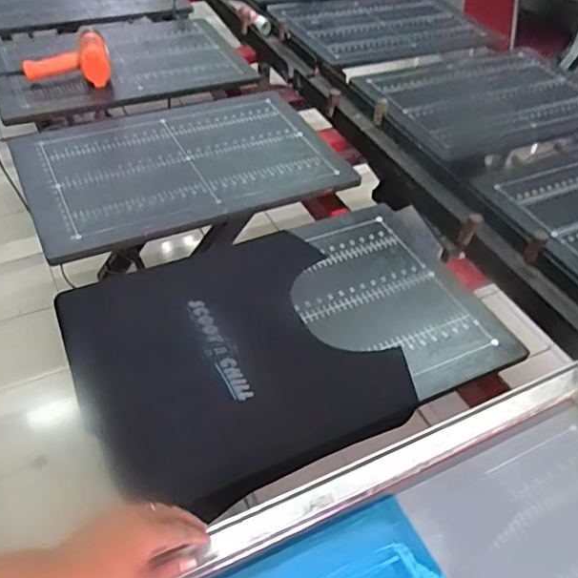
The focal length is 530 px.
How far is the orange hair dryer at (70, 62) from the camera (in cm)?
120.3
